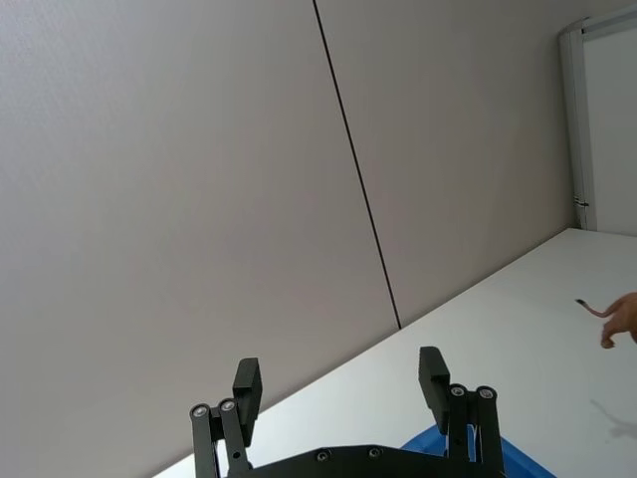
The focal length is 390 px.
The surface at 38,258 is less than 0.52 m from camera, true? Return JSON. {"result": true}
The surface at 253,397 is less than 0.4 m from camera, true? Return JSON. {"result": true}
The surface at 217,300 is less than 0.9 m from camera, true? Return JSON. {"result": true}
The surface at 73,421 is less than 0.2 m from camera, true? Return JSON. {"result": false}
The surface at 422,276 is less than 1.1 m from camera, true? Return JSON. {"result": true}
